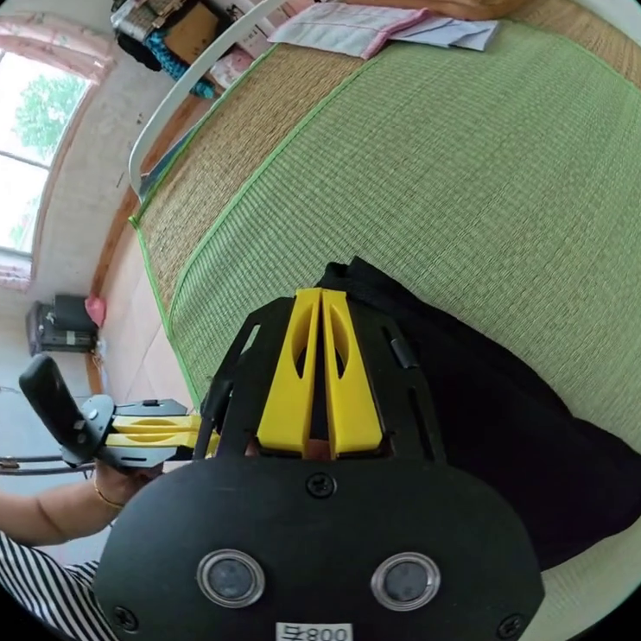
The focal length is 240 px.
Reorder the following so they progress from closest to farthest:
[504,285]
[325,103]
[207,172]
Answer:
[504,285] → [325,103] → [207,172]

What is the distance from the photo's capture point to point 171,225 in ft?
1.283

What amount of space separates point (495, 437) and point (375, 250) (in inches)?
7.57

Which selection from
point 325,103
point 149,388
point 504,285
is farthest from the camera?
point 149,388

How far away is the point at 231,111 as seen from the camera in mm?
348

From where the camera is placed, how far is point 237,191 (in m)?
0.313

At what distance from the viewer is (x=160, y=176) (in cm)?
43.2

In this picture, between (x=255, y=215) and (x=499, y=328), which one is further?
(x=255, y=215)

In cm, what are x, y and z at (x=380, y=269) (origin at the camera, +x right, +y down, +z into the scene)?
(5.4, -4.5, 21.1)

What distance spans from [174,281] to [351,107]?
0.378 m

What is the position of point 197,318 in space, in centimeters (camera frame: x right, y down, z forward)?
(-17.9, -0.1, 32.7)

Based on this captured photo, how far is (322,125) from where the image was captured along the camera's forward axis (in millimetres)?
248

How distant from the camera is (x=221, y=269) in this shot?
309mm

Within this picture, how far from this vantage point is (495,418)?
0.154m

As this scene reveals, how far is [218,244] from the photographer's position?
0.317 m

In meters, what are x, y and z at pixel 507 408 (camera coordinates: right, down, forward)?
(0.145, 0.071, 0.150)

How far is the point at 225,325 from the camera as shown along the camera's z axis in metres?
0.299

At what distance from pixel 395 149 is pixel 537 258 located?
0.174 meters

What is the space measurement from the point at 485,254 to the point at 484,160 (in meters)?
0.095

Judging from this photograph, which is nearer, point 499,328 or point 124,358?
point 499,328

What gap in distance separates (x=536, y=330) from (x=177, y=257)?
489mm

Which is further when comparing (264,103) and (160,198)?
(160,198)

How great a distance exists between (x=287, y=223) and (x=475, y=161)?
0.692 feet
